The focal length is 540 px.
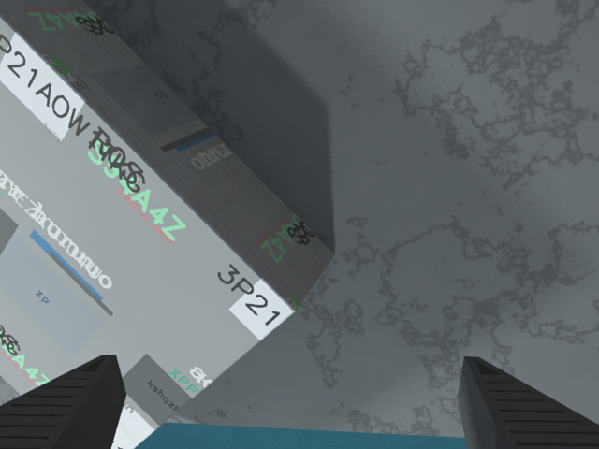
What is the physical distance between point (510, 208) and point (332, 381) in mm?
169

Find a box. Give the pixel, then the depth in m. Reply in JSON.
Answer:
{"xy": [128, 223], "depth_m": 0.291}

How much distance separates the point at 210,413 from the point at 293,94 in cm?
26.1

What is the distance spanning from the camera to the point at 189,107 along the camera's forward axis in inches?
13.15

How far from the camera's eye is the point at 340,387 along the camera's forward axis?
37.3cm

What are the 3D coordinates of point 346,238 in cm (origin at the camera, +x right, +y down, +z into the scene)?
(2.9, 0.8, 32.9)

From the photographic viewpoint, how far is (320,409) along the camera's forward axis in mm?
386

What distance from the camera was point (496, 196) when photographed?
290 millimetres

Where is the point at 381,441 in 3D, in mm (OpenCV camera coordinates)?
(232, 614, 1538)

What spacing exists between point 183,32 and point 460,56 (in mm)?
157

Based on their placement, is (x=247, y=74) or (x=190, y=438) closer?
(x=247, y=74)

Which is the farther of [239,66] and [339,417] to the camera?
[339,417]

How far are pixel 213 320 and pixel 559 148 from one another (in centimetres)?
19.9

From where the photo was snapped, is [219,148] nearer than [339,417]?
Yes

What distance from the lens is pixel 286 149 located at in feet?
1.05

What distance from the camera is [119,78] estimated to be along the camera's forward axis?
0.30m

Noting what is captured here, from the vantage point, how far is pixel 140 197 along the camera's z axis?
282mm

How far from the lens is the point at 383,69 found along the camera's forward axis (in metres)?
0.29
